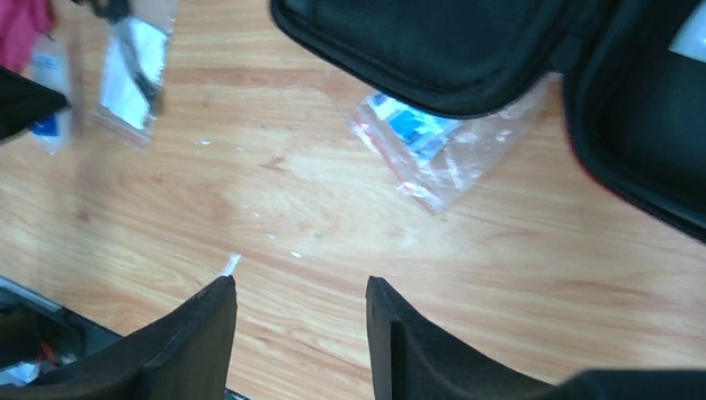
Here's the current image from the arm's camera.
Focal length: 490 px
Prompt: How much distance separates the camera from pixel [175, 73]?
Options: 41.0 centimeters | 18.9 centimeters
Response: 41.0 centimeters

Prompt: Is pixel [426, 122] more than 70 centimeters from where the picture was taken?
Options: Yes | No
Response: No

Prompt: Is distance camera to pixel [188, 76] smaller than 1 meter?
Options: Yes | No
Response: Yes

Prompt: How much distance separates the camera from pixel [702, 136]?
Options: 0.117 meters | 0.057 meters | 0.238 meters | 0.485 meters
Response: 0.238 meters

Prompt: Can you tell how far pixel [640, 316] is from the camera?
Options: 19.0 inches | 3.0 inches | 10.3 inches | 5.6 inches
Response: 10.3 inches

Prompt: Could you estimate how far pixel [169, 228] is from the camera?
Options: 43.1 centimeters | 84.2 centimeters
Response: 43.1 centimeters

